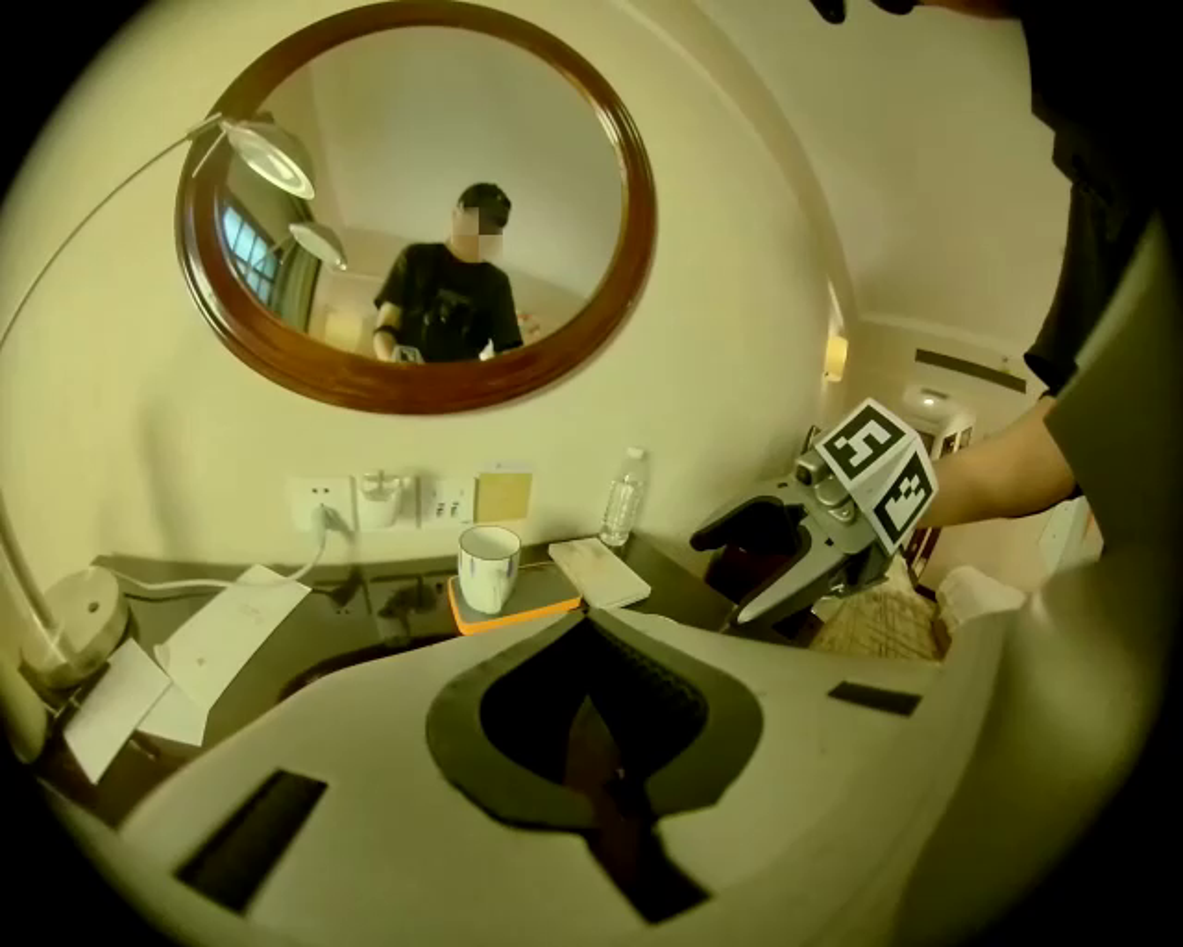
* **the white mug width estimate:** 6.8cm
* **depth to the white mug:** 36.2cm
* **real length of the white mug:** 11.2cm
